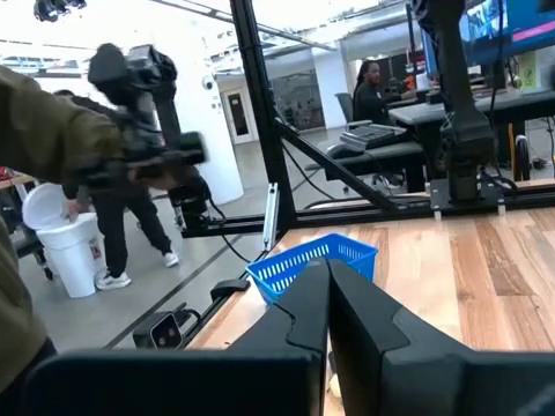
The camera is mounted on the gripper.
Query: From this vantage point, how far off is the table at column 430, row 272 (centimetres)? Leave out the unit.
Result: 51.4
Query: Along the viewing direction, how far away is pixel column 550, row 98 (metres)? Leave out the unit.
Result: 1.048
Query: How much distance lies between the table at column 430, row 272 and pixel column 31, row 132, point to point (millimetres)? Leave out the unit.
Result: 550
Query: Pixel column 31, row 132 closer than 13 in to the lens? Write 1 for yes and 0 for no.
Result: 0
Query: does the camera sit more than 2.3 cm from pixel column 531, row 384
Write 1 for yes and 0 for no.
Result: 1
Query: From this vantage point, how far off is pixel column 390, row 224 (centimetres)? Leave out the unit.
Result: 72.2
